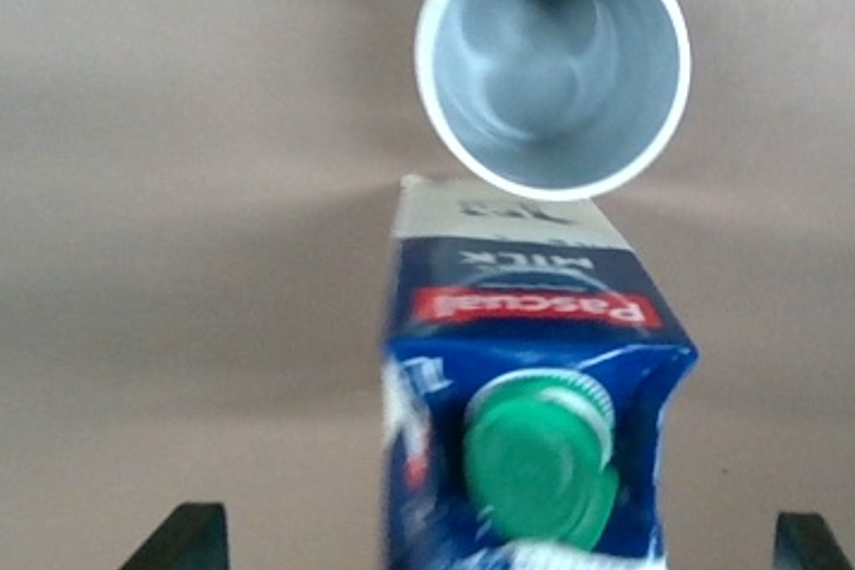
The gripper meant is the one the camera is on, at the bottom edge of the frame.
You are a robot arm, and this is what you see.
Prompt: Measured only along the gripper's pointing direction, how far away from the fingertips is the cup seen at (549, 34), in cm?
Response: 21.2 cm

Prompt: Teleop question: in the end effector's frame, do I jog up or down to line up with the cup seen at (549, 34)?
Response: up

